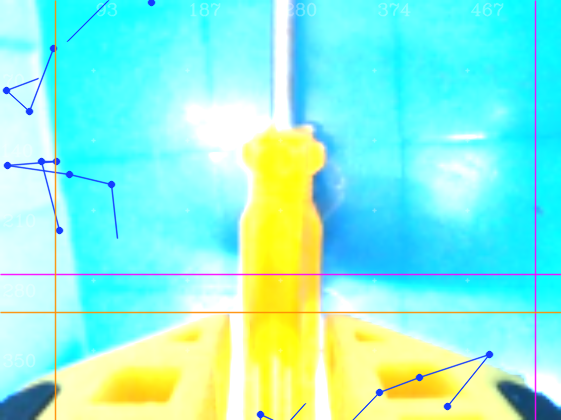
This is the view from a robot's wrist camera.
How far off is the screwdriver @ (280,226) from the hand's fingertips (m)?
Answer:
It measures 0.024 m.
